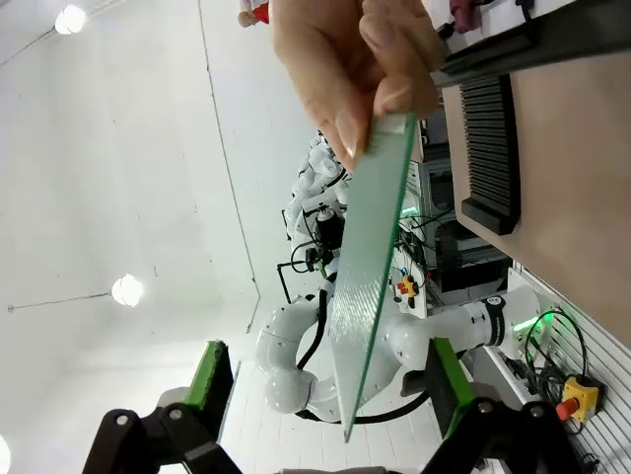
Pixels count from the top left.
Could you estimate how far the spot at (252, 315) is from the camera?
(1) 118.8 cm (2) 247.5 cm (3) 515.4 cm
(3)
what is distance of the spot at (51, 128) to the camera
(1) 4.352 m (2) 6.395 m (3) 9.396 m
(1)
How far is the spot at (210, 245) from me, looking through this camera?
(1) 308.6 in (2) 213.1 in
(2)
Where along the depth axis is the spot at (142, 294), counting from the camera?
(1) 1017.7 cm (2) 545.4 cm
(2)
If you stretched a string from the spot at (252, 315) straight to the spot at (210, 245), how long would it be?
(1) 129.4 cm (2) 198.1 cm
(1)
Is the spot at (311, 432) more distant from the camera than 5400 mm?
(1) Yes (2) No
(2)
